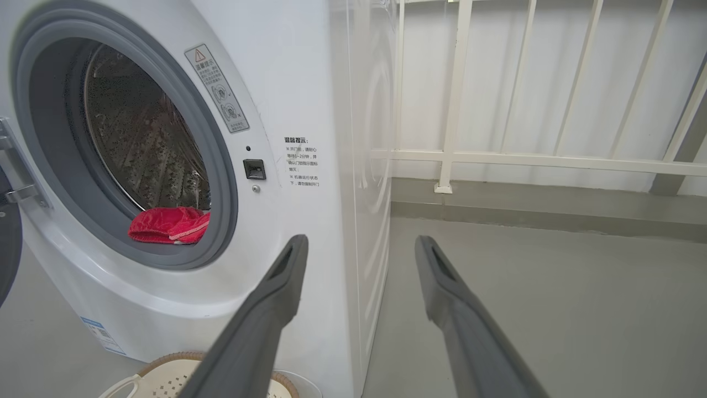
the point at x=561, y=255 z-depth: 33.0 in
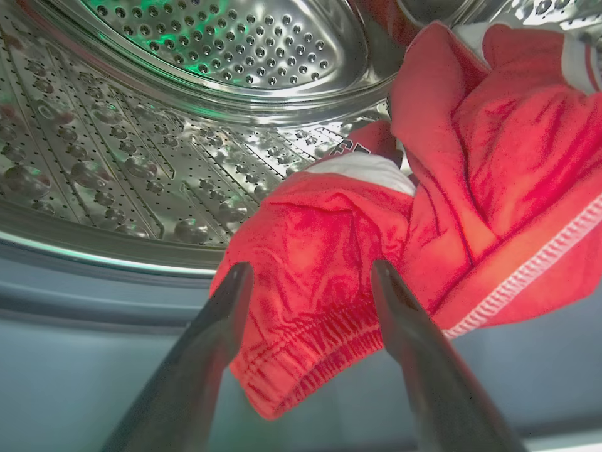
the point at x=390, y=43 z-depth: 12.0 in
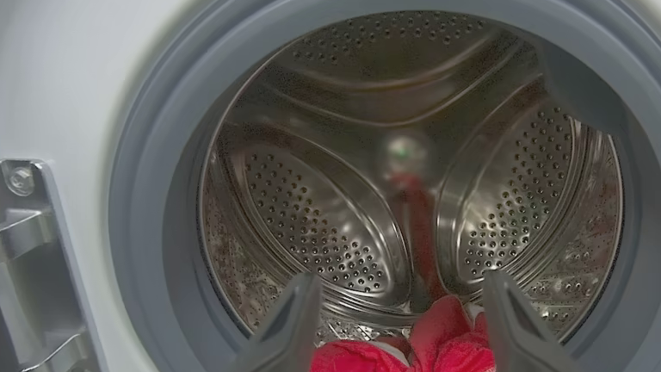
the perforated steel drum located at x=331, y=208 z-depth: 22.9 in
